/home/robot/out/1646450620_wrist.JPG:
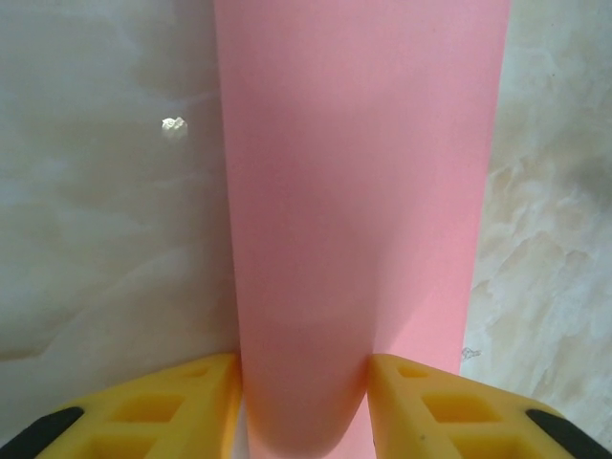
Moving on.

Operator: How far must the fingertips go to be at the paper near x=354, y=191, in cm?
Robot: 5 cm.
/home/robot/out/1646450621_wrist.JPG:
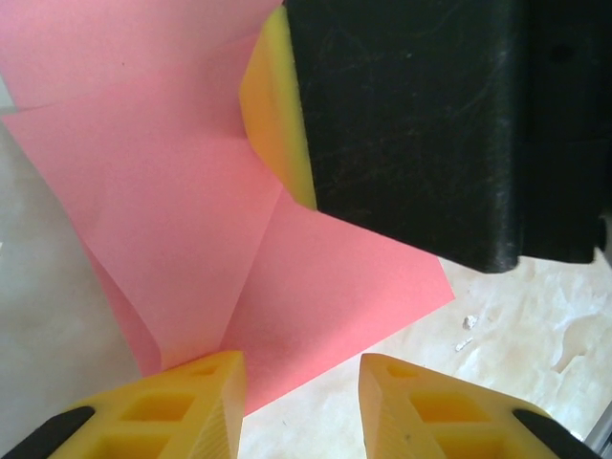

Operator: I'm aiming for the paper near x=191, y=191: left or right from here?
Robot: Left.
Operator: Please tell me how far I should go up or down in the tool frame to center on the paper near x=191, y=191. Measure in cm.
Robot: Up 4 cm.
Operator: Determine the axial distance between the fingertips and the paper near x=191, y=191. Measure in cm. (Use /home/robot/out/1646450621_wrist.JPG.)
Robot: 2 cm.
